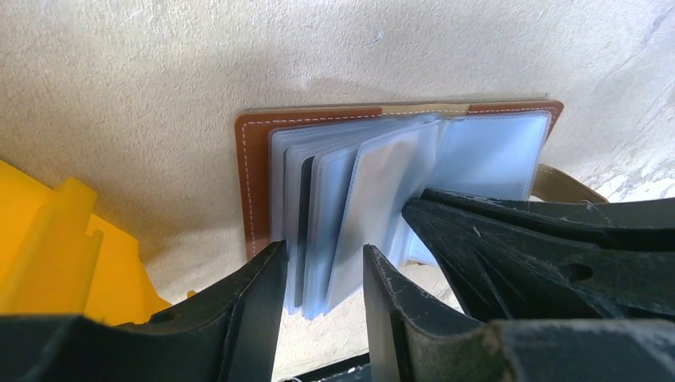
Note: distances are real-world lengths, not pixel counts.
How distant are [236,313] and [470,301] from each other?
0.370ft

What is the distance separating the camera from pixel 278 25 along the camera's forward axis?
0.368 feet

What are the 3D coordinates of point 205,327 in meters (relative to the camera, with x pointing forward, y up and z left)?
(0.062, -0.024, 0.025)

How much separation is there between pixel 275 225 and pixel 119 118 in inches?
2.91

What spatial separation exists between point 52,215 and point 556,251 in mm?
161

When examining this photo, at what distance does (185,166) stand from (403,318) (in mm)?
101

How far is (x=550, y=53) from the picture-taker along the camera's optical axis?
156 mm

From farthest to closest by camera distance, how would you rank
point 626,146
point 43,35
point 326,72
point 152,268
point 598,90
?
point 626,146, point 598,90, point 152,268, point 326,72, point 43,35

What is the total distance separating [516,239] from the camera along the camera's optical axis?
13.1 cm

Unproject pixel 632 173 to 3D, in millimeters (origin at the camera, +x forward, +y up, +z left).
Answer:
(246, 15, -211)

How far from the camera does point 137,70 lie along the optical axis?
0.11 meters

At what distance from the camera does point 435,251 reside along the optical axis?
0.538 ft

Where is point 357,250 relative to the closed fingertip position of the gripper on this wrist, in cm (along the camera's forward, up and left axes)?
(1.6, -0.3, -1.5)

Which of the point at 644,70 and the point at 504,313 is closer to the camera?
the point at 504,313

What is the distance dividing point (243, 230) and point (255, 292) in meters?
0.07

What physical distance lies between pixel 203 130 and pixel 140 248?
0.204 ft

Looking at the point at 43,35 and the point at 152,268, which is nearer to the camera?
the point at 43,35

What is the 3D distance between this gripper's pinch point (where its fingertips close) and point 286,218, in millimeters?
22

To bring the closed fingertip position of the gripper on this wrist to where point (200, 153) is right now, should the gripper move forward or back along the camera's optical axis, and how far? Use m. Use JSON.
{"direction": "back", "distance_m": 0.019}

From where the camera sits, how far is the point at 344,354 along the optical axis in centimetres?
26.5

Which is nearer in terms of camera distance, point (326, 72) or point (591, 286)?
point (591, 286)

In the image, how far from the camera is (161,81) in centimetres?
11.0

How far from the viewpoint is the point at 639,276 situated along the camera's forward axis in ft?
0.32

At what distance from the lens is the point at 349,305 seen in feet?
0.74

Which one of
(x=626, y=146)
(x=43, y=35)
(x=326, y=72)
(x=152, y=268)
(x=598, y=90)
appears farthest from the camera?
(x=626, y=146)

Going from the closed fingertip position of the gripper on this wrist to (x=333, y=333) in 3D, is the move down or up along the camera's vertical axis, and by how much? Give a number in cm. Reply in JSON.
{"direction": "down", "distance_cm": 7.4}

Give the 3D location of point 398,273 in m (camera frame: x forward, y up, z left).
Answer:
(0.106, -0.025, -0.017)
